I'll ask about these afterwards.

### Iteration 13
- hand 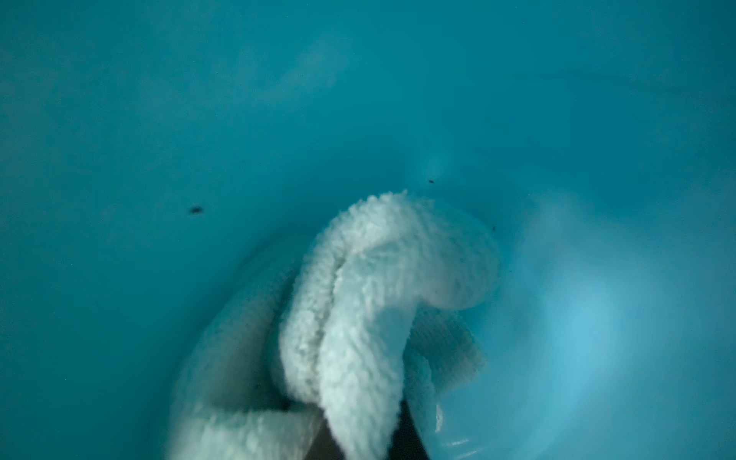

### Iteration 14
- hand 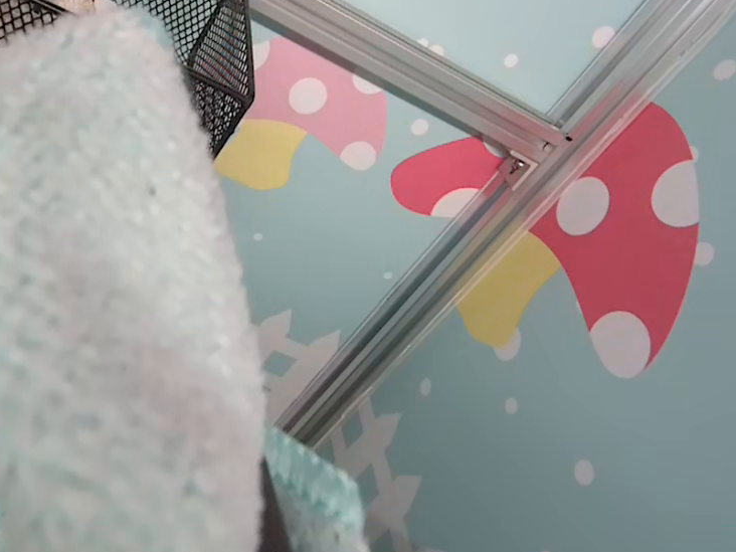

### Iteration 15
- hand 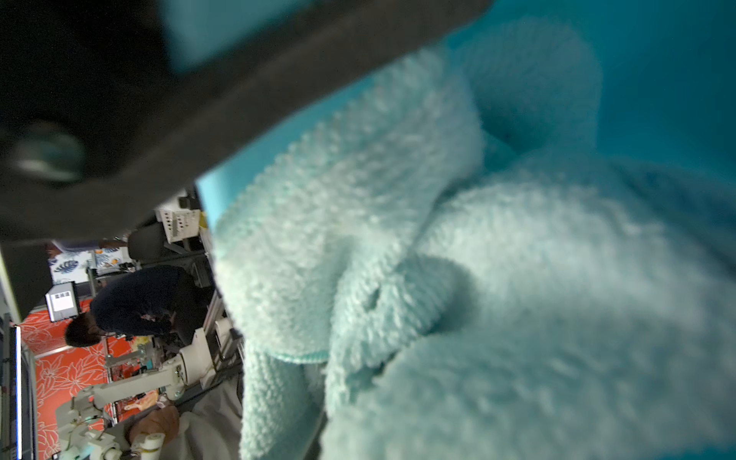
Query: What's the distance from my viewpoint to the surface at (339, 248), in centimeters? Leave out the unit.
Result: 6
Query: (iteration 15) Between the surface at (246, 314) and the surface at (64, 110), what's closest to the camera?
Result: surface at (64, 110)
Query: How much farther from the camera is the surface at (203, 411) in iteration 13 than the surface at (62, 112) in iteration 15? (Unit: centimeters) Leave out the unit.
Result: 3
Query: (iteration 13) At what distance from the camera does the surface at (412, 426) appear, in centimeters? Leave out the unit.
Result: 6
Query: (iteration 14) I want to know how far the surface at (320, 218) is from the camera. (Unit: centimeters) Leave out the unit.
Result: 67
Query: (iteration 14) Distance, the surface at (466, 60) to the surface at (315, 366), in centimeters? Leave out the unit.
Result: 37
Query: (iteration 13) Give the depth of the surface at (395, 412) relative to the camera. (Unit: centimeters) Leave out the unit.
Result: 7
